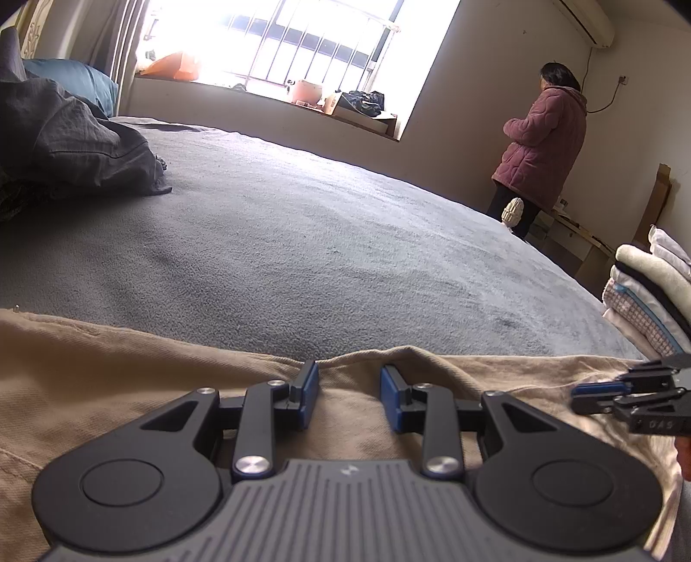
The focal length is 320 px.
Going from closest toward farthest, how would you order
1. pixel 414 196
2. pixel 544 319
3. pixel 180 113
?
pixel 544 319 < pixel 414 196 < pixel 180 113

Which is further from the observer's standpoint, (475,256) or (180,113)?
(180,113)

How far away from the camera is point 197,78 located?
41.84 inches

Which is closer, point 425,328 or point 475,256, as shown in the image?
point 425,328

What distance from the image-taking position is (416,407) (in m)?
0.098

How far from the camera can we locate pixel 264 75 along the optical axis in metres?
1.493

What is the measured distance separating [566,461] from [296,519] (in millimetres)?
59

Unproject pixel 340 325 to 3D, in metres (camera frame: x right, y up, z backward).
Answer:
(-0.006, -0.022, -0.186)

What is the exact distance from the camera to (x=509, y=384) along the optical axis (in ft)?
0.549

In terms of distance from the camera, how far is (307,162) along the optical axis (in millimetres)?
602

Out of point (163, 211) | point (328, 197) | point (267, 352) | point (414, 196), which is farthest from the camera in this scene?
point (414, 196)

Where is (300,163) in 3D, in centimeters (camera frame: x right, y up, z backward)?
(-9.6, 23.3, -56.7)

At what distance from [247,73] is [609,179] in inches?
84.71

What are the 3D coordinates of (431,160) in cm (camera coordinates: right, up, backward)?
(39.3, 62.9, -146.7)

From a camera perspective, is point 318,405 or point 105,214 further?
point 105,214

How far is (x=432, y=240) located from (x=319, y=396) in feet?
1.101

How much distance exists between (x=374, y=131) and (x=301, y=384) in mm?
1489

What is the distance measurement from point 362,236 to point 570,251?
1.391 metres

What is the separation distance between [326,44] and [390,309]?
1966 mm

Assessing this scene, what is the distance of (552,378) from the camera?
205mm

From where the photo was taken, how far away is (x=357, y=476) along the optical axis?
59mm

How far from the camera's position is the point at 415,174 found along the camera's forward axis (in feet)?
4.886

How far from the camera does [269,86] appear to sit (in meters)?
1.529
